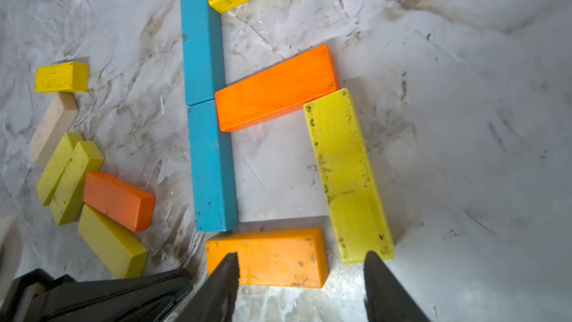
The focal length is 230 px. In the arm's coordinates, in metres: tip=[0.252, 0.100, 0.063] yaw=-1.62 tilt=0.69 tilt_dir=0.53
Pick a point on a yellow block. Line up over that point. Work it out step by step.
Yellow block: pixel (347, 174)
Going straight down, the gripper lands at: (330, 237)
Offset right in the picture ~ 0.011 m
Offset up in the picture ~ 0.035 m
Picture right, in the arm's axes = (cos(yaw), sin(yaw)) = (cos(-1.62), sin(-1.62)) = (-0.049, -0.999)
Picture up, in the arm's axes = (-sin(yaw), cos(yaw)) = (0.999, -0.049)
Move = offset right * picture right + offset up * picture up = 0.011 * (-0.049, -0.999) + 0.035 * (0.999, -0.049) = (0.034, -0.013) m
Target = tip + move = (0.252, 0.100) + (0.034, -0.013) = (0.286, 0.087) m
Length of the move = sqrt(0.034**2 + (-0.013)**2) = 0.036 m
Lined up before moving (within 0.02 m)? 0.036 >= 0.02, so no
